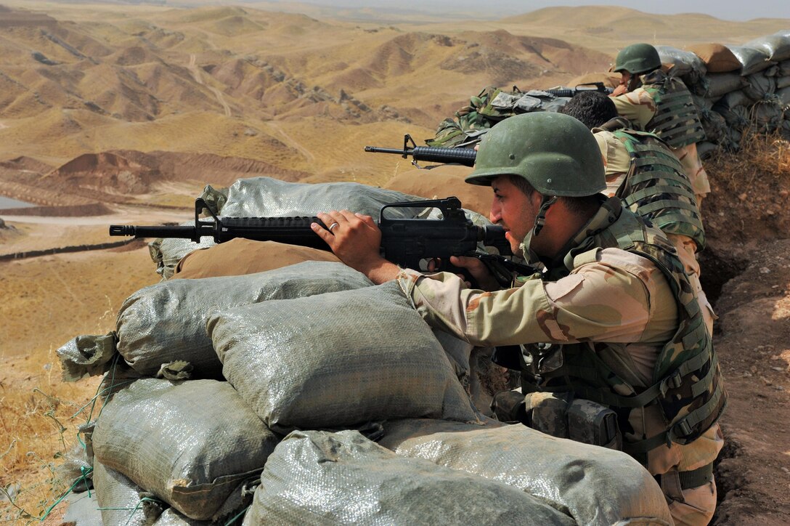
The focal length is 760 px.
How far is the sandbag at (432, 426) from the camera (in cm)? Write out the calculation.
Endpoints: (375, 440), (487, 416)
Real span ≈ 29.9 cm
Span in the image = √((487 - 375)² + (440 - 416)²) = 115 px
Distance from the camera = focal length · real span / span in the image = 760 · 29.9 / 115 = 197.6 cm
